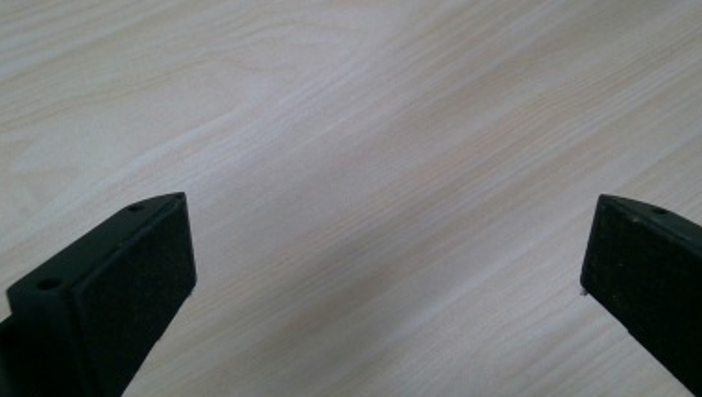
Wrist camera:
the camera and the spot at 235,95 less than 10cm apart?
No
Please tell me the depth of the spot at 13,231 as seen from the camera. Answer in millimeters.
162mm
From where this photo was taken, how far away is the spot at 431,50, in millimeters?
196mm
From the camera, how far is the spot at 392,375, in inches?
6.2in
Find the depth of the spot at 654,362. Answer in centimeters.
16.7cm
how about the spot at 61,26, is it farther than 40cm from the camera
No
